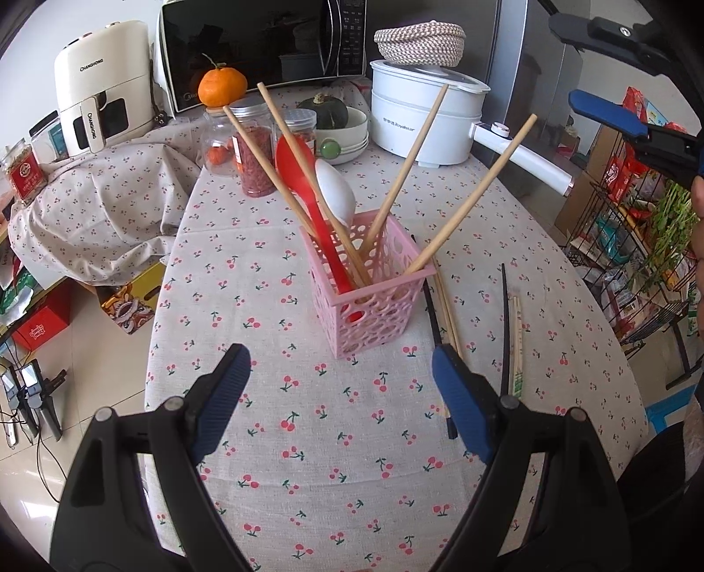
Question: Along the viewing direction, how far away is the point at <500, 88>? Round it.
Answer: 17 inches.

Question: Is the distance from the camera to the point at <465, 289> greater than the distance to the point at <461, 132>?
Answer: No.

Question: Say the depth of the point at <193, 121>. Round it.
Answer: 17 inches.

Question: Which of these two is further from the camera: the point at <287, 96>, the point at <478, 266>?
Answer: The point at <287, 96>.

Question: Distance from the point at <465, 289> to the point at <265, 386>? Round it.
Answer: 9 inches.

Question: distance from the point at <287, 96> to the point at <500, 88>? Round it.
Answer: 20 inches.

